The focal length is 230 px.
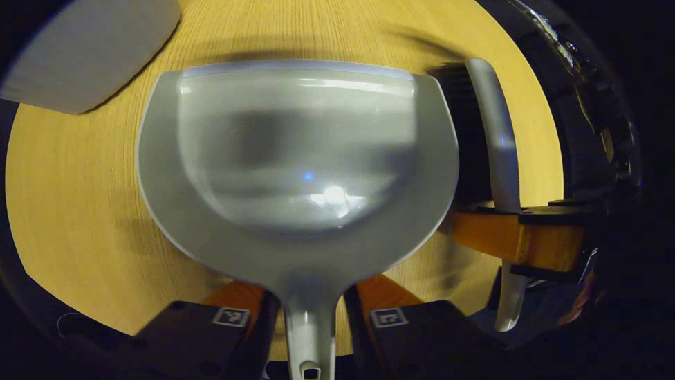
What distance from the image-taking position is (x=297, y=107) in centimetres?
13.5

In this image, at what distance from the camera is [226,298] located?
0.09 meters

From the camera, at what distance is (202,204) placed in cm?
12.2

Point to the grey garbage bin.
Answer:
(89, 43)

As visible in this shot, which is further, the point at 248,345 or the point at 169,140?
the point at 169,140

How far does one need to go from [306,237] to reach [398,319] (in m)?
0.08

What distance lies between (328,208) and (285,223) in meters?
0.03

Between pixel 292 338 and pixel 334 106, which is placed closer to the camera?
pixel 292 338

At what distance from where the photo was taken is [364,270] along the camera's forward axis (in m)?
0.11

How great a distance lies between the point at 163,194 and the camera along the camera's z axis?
101 mm

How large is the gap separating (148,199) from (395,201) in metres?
0.16

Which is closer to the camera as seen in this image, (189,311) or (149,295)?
(189,311)

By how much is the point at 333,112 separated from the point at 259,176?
2.76 inches

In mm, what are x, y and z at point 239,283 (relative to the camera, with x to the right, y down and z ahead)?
(-52, 59, 101)

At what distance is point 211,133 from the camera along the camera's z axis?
125mm

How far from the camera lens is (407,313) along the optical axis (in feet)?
0.24

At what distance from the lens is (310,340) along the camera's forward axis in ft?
0.30

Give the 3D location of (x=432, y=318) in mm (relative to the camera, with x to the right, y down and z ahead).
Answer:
(40, 58, 67)
